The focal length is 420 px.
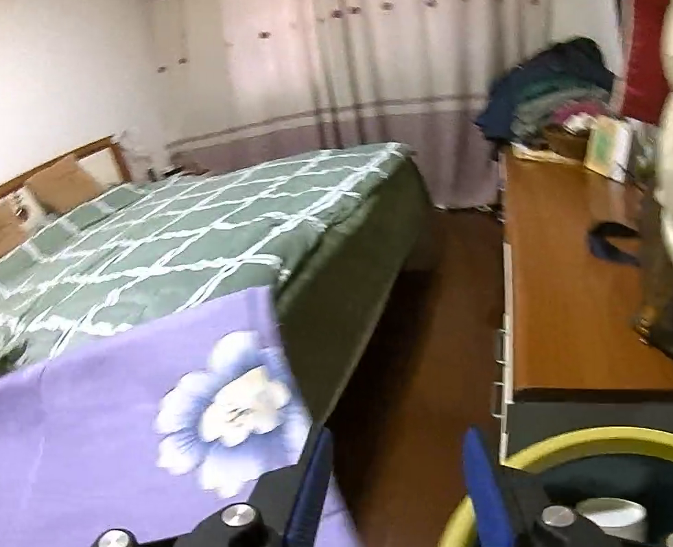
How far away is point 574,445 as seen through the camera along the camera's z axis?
9.12 inches

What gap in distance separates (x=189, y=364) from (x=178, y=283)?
68.8 centimetres

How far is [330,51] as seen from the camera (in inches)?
103.54

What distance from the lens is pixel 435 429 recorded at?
46.10 inches

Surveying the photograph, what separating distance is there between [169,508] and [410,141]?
2724 millimetres

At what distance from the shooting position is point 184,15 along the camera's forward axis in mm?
2790

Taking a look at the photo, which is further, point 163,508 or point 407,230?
point 407,230

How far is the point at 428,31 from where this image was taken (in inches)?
92.91

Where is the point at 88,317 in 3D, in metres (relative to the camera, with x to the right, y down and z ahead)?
(-0.624, 0.085, 0.919)

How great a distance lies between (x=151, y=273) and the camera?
107.7 cm

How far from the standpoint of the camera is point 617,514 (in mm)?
208

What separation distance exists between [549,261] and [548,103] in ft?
4.426

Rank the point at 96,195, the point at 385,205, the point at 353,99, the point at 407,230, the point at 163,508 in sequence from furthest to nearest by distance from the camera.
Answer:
the point at 353,99
the point at 96,195
the point at 407,230
the point at 385,205
the point at 163,508

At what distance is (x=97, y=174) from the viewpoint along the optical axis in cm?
256.7

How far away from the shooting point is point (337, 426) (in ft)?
4.140

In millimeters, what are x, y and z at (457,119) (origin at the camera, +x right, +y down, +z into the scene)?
(739, -1007, 2498)

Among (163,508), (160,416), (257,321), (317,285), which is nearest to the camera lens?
(163,508)

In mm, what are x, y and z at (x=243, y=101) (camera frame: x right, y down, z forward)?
(-731, -1312, 2969)

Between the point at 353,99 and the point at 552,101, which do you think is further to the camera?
the point at 353,99

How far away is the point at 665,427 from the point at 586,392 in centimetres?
11.6

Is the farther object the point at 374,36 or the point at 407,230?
the point at 374,36

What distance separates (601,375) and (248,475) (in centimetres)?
44.4

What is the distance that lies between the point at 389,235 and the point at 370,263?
250 millimetres
